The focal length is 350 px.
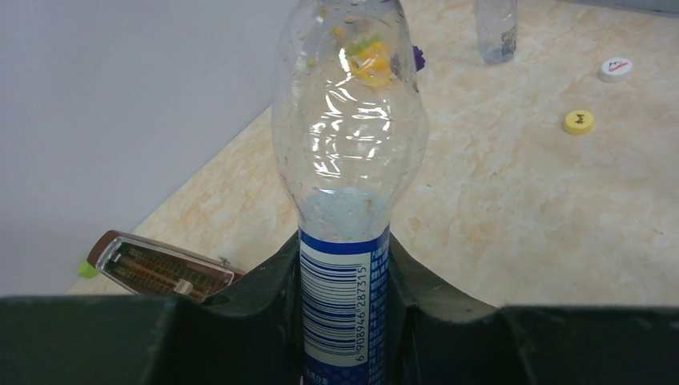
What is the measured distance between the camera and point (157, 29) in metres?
0.536

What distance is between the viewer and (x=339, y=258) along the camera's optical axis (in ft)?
0.323

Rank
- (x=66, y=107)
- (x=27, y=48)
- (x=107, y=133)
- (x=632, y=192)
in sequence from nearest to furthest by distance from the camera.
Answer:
1. (x=632, y=192)
2. (x=27, y=48)
3. (x=66, y=107)
4. (x=107, y=133)

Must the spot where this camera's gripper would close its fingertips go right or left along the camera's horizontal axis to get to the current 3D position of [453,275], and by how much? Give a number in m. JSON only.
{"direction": "right", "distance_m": 0.122}

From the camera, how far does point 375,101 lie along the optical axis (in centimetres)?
10.3

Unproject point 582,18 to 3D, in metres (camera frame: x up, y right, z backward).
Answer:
(0.257, 0.352, -0.507)

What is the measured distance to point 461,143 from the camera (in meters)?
0.477

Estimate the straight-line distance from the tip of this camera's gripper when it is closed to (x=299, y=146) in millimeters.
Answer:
58

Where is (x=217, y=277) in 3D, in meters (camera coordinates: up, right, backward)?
(-0.104, -0.156, -0.421)

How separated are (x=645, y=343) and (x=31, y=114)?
27.02 inches

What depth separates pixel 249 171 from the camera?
62.8 centimetres

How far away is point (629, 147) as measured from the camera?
1.258 ft

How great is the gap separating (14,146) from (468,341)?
0.692m

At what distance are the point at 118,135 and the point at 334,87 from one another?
2.013 feet

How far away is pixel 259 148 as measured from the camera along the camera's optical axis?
0.651 m

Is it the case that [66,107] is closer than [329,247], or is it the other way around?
[329,247]

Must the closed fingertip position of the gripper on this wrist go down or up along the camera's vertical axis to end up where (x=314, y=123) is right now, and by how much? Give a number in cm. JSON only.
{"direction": "up", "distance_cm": 4.0}

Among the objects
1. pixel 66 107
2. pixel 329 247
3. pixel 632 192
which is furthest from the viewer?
pixel 66 107

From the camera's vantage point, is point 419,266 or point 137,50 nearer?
point 419,266

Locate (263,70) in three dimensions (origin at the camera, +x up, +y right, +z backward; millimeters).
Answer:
(238, -158, -671)

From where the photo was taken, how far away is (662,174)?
1.167ft

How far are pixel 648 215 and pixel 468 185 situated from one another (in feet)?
0.586

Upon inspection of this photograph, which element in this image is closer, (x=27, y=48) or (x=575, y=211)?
(x=575, y=211)

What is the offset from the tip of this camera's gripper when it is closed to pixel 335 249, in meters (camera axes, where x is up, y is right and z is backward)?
(0.003, -0.003, 0.051)

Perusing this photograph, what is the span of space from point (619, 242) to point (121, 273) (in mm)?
497

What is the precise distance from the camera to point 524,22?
550 mm

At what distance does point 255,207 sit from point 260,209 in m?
0.015
